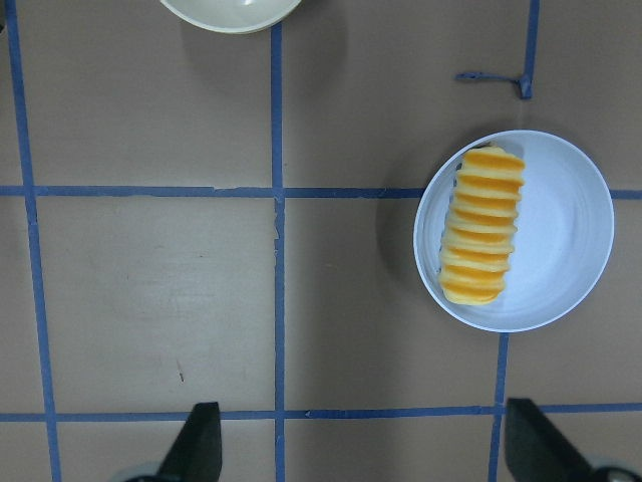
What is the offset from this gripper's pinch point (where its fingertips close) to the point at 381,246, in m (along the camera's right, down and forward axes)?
(0.046, -0.052, 0.320)

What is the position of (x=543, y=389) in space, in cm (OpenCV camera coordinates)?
(24.3, 16.6, 51.7)

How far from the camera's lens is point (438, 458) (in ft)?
1.724

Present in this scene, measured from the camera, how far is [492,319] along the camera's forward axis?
48.1 centimetres

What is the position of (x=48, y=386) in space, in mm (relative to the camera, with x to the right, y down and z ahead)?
(-294, 155, 491)

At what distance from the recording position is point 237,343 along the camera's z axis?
0.491 metres

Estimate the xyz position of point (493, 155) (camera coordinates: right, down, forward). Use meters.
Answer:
(0.155, -0.078, 0.428)

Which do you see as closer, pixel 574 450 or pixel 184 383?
pixel 574 450

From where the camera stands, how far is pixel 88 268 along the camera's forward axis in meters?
0.470

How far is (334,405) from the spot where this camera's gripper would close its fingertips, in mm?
369

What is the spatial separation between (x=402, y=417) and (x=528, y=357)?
0.501ft

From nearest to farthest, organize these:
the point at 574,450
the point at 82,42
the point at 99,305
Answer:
the point at 574,450 → the point at 82,42 → the point at 99,305

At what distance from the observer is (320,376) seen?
0.502m

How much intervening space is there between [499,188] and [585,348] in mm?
225

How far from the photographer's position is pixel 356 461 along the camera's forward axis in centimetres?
52.2

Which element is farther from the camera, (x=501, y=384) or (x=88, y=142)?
(x=501, y=384)

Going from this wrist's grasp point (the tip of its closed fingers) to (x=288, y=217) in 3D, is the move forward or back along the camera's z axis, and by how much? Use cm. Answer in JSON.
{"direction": "forward", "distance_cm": 31.0}

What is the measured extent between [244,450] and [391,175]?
0.340 m

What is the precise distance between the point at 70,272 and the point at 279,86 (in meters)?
0.281

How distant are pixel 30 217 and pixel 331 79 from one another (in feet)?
1.070

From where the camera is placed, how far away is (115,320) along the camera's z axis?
48.1 cm

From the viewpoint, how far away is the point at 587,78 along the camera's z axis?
1.504 ft

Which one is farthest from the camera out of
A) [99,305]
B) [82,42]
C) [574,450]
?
[99,305]

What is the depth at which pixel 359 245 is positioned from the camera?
1.572 ft

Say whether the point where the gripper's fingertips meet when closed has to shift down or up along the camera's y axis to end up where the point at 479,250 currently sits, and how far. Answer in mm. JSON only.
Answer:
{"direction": "up", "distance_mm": 49}

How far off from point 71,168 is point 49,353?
0.644 ft
